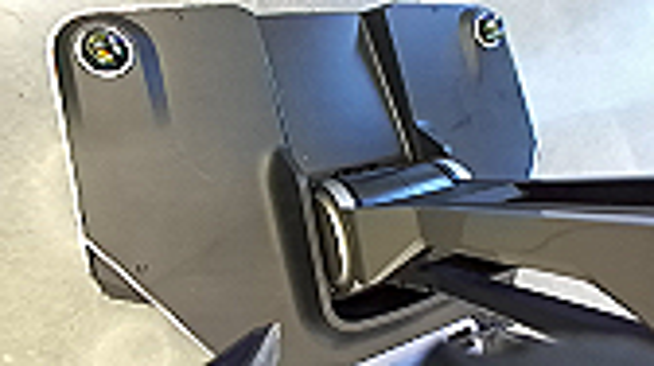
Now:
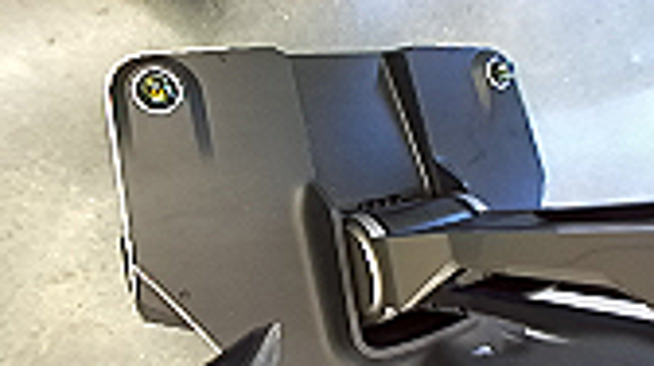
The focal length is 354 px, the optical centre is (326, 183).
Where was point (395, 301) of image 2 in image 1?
[363, 275]
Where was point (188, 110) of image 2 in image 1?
[141, 72]
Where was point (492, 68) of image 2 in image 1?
[480, 25]
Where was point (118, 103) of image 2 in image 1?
[63, 65]
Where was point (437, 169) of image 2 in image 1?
[418, 134]
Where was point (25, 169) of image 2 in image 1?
out of view
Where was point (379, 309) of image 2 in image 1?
[348, 282]
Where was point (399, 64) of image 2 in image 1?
[378, 23]
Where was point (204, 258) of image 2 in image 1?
[162, 231]
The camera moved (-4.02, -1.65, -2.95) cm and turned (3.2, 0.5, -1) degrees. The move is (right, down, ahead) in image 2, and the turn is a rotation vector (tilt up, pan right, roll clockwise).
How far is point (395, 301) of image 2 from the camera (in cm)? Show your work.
In image 1: (363, 275)
Lens distortion: small
Corrected for the turn = (363, 275) rotated by (-3.2, -0.5, 1) degrees = (359, 297)
Shift in x = 359 - 395 = -36 px
Pixels from centre = 359 - 326 = 33 px
Depth = (focal length × move right - pixels from centre × move ahead) / shift = (354 × (-4.02) - 33 × (-2.95)) / (-36) = (-1423.08 - (-97.35)) / (-36) = -1325.73 / (-36) = 36.8 cm
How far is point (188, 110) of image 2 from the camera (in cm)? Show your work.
In image 1: (141, 72)
Lens distortion: small
Corrected for the turn = (141, 72) rotated by (-3.2, -0.5, 1) degrees = (142, 90)
Shift in x = 142 - 188 = -46 px
Pixels from centre = 142 - 326 = -184 px
Depth = (focal length × move right - pixels from centre × move ahead) / shift = (354 × (-4.02) - (-184) × (-2.95)) / (-46) = (-1423.08 - 542.8) / (-46) = -1965.88 / (-46) = 42.7 cm
